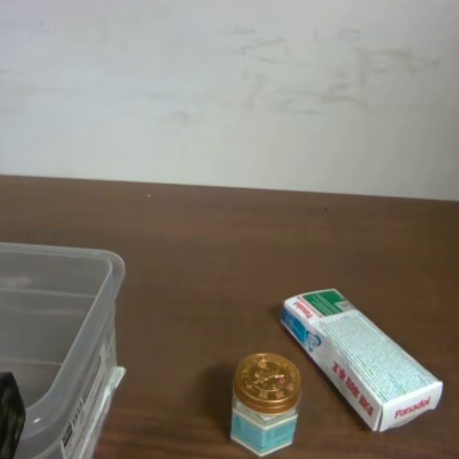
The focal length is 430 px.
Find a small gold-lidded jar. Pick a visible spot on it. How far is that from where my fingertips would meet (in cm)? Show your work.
Where the fingertips would meet: at (228, 396), depth ≈ 9.5 cm
Small gold-lidded jar: at (266, 383), depth ≈ 24.8 cm
Ahead = object depth - fingertip depth = 24.8 - 9.5 = 15.3 cm
Right of the fingertips ≈ 2.2 cm
Down from the fingertips ≈ 4.9 cm
Total distance = √(ahead² + right² + down²) = √(15.3² + 2.2² + 4.9²) = 16.2 cm
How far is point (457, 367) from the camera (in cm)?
33.8
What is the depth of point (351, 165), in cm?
60.2
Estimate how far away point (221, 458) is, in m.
0.262
